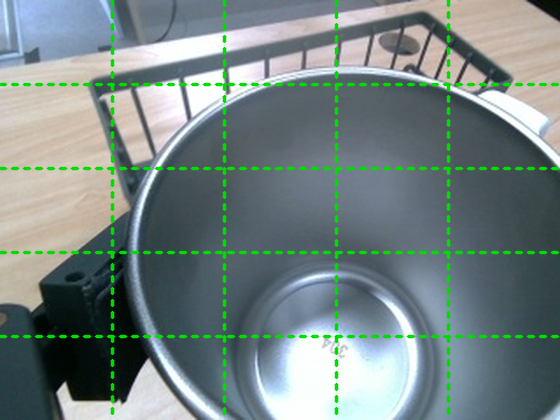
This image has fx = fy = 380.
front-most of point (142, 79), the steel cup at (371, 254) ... The steel cup at (371, 254)
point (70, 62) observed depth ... 390mm
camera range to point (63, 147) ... 320mm
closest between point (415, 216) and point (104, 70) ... Point (415, 216)
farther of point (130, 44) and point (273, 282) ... Point (130, 44)
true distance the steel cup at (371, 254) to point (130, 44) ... 1733mm
